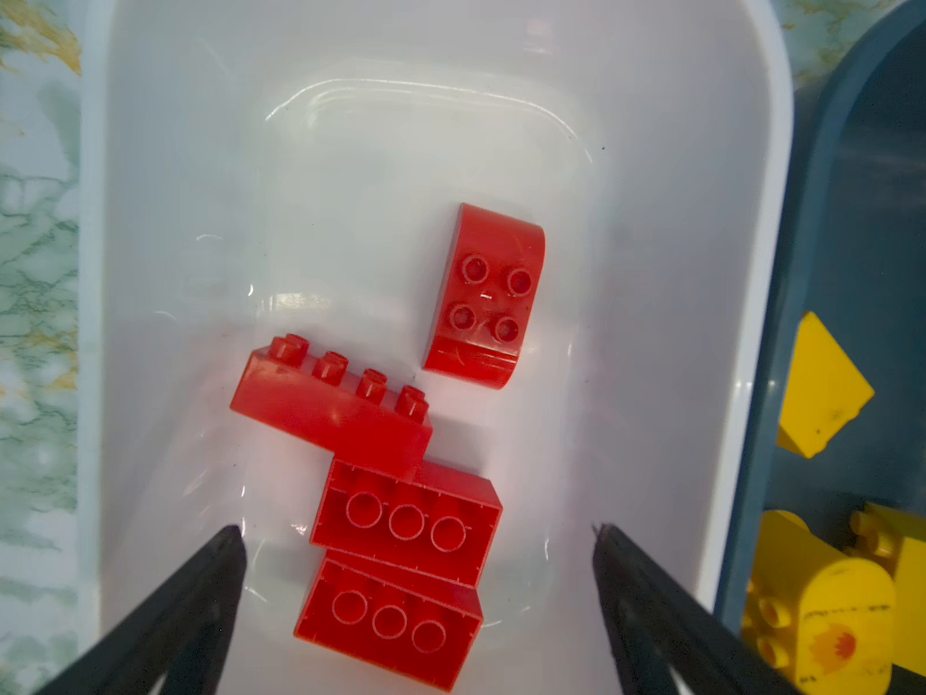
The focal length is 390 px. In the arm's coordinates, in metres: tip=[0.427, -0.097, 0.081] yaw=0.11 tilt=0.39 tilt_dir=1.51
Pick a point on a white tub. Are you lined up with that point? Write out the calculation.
White tub: pixel (294, 134)
Going straight down, the gripper lands at: (404, 472)
Error right in the picture ≈ -0.040 m
Error up in the picture ≈ 0.112 m
Picture right, in the arm's axes = (cos(yaw), sin(yaw)) = (cos(0.11), sin(0.11)) = (0.994, 0.110)
Picture up, in the arm's axes = (-sin(yaw), cos(yaw)) = (-0.110, 0.994)
Move = error right × picture right + error up × picture up = -0.040 × (0.994, 0.110) + 0.112 × (-0.110, 0.994) = (-0.052, 0.107) m
Target = tip + move = (0.427, -0.097) + (-0.052, 0.107) = (0.375, 0.010) m
Length of the move = √((-0.052)² + 0.107²) = 0.119 m
Lined up (within 0.02 m)? 0.119 ≥ 0.02, so no
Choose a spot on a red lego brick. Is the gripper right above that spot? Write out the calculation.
Red lego brick: pixel (495, 259)
Going straight down, the gripper lands at: (404, 472)
Error right in the picture ≈ 0.033 m
Error up in the picture ≈ 0.068 m
Picture right, in the arm's axes = (cos(yaw), sin(yaw)) = (cos(0.11), sin(0.11)) = (0.994, 0.110)
Picture up, in the arm's axes = (-sin(yaw), cos(yaw)) = (-0.110, 0.994)
Move = error right × picture right + error up × picture up = 0.033 × (0.994, 0.110) + 0.068 × (-0.110, 0.994) = (0.025, 0.071) m
Target = tip + move = (0.427, -0.097) + (0.025, 0.071) = (0.452, -0.026) m
Length of the move = √(0.025² + 0.071²) = 0.075 m
Lined up (within 0.02 m)? 0.075 ≥ 0.02, so no
